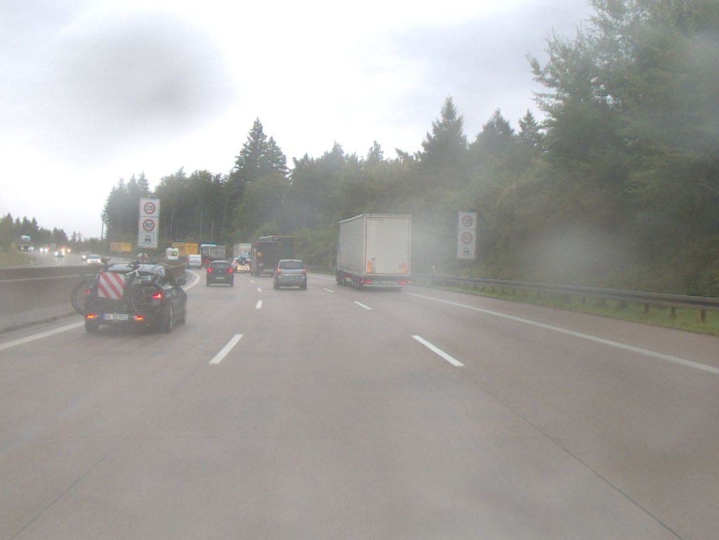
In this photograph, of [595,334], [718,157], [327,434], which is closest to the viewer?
[327,434]

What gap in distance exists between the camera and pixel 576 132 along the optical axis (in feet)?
149

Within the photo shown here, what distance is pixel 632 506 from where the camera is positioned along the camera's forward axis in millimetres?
6322

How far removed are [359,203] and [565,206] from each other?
11.0 m

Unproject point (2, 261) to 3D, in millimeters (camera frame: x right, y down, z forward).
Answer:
(-6448, -149, 17514)

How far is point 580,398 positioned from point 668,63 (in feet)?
97.8

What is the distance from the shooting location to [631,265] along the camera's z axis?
42153mm

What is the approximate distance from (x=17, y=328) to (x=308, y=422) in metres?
9.94

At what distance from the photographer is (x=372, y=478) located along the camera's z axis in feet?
23.1

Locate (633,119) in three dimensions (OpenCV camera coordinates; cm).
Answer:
(1127, -589, 4013)

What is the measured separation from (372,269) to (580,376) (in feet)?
122

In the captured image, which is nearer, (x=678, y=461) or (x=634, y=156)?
(x=678, y=461)

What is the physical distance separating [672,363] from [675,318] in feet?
37.3

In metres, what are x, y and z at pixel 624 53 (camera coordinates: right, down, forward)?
(12.01, -9.36, 44.23)

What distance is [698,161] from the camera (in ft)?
116

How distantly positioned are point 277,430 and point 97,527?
3378 mm

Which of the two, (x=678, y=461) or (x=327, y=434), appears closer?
(x=678, y=461)

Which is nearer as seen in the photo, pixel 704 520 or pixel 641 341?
pixel 704 520

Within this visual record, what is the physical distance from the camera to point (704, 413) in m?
10.2

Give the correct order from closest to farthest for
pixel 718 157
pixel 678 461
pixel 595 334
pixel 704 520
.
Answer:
pixel 704 520 → pixel 678 461 → pixel 595 334 → pixel 718 157

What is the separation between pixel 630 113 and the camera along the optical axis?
1689 inches

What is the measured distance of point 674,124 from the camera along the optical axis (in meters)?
38.3

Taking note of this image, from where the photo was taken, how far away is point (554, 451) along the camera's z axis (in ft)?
26.4
